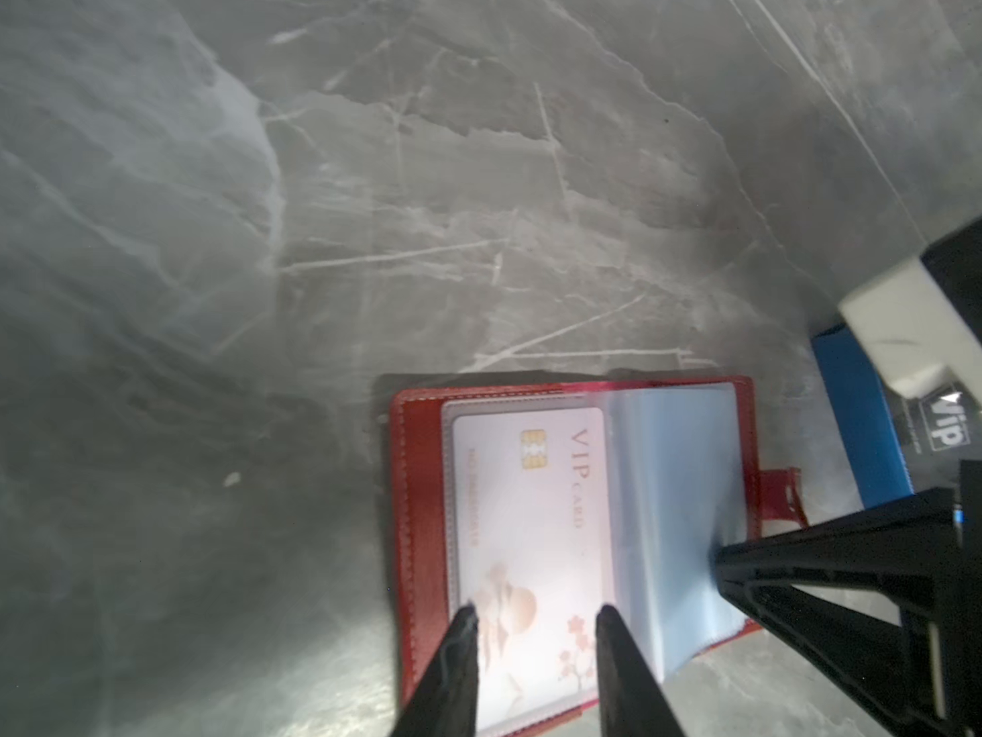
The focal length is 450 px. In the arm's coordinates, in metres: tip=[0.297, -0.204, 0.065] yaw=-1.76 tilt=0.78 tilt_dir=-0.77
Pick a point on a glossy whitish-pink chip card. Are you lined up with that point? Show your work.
Glossy whitish-pink chip card: pixel (526, 513)
Spot straight below the gripper: (473, 571)
Gap right in the picture ≈ 0.018 m
Gap up in the picture ≈ 0.015 m
Picture right, in the arm's axes = (cos(yaw), sin(yaw)) = (cos(-1.76), sin(-1.76)) = (-0.188, -0.982)
Picture up, in the arm's axes = (-sin(yaw), cos(yaw)) = (0.982, -0.188)
Move = gap right · picture right + gap up · picture up = 0.018 · (-0.188, -0.982) + 0.015 · (0.982, -0.188) = (0.011, -0.020) m
Target = tip + move = (0.297, -0.204) + (0.011, -0.020) = (0.308, -0.224) m
Distance to move = √(0.011² + (-0.020)²) = 0.023 m
Lined up (within 0.02 m)? 0.023 ≥ 0.02, so no
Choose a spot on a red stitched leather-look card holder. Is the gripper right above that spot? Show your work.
Red stitched leather-look card holder: pixel (419, 527)
Spot straight below the gripper: (473, 571)
Gap right in the picture ≈ -0.017 m
Gap up in the picture ≈ 0.014 m
Picture right, in the arm's axes = (cos(yaw), sin(yaw)) = (cos(-1.76), sin(-1.76)) = (-0.188, -0.982)
Picture up, in the arm's axes = (-sin(yaw), cos(yaw)) = (0.982, -0.188)
Move = gap right · picture right + gap up · picture up = -0.017 · (-0.188, -0.982) + 0.014 · (0.982, -0.188) = (0.017, 0.014) m
Target = tip + move = (0.297, -0.204) + (0.017, 0.014) = (0.314, -0.190) m
Distance to move = √(0.017² + 0.014²) = 0.022 m
Lined up (within 0.02 m)? 0.022 ≥ 0.02, so no
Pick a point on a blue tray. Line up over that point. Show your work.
Blue tray: pixel (858, 416)
Spot straight below the gripper: (473, 571)
Gap right in the picture ≈ 0.202 m
Gap up in the picture ≈ 0.049 m
Picture right, in the arm's axes = (cos(yaw), sin(yaw)) = (cos(-1.76), sin(-1.76)) = (-0.188, -0.982)
Picture up, in the arm's axes = (-sin(yaw), cos(yaw)) = (0.982, -0.188)
Move = gap right · picture right + gap up · picture up = 0.202 · (-0.188, -0.982) + 0.049 · (0.982, -0.188) = (0.010, -0.208) m
Target = tip + move = (0.297, -0.204) + (0.010, -0.208) = (0.307, -0.412) m
Distance to move = √(0.010² + (-0.208)²) = 0.208 m
Already lined up (within 0.02 m)? 0.208 ≥ 0.02, so no
